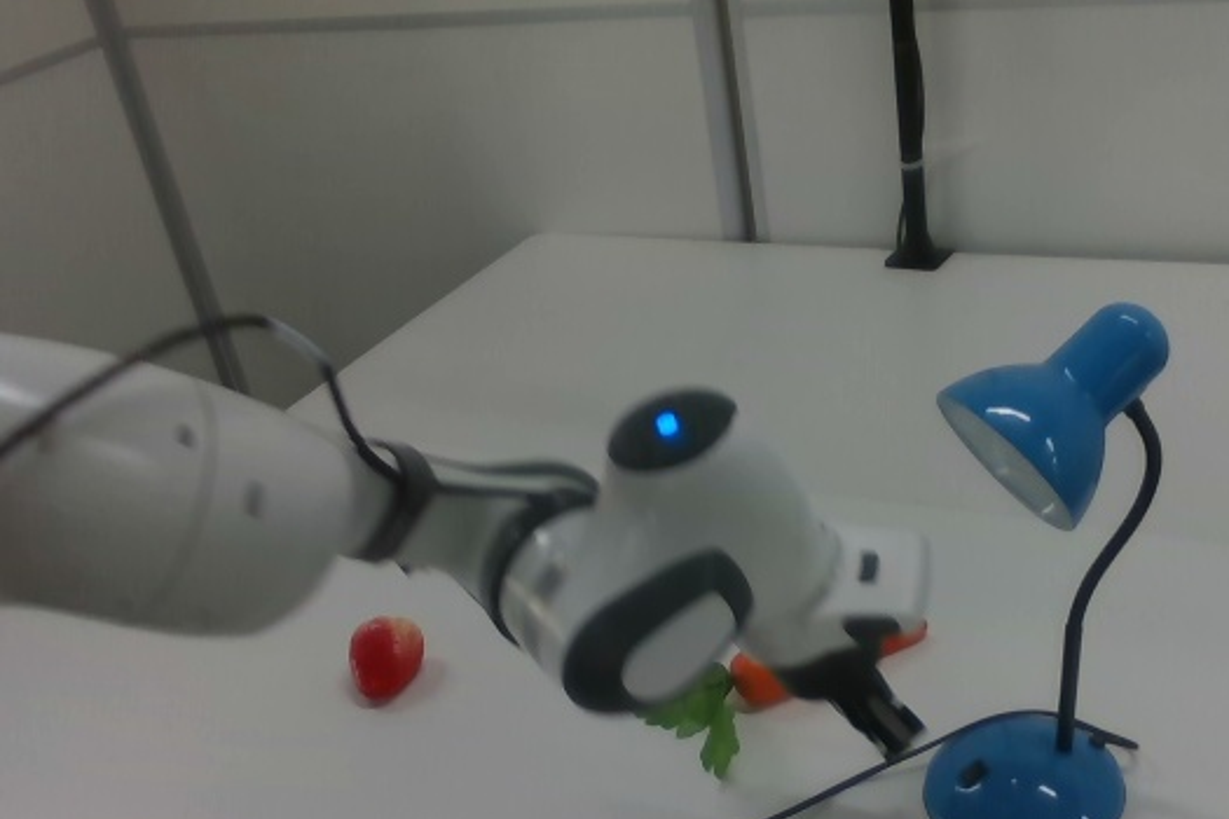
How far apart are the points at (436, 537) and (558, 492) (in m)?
0.072
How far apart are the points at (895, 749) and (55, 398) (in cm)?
53.0
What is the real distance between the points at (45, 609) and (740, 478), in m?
0.328
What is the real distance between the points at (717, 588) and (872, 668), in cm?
16.9
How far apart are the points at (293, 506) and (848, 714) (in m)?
0.428
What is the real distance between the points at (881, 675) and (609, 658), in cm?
24.0
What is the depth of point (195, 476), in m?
0.557
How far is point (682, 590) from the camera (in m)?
0.730
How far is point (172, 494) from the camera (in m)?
0.550
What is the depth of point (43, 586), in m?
0.541
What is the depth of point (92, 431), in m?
0.533
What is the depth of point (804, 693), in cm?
87.1
